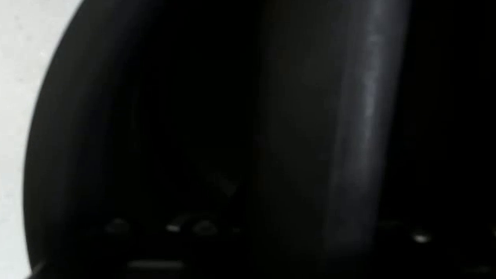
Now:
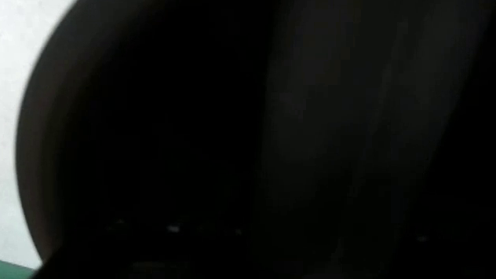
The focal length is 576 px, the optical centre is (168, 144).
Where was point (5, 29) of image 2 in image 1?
out of view
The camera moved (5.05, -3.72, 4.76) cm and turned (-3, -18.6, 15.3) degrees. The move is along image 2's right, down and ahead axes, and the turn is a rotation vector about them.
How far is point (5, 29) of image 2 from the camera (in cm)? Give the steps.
Match in image 1: out of view, so can't triangulate
Depth ≈ 32.5 cm
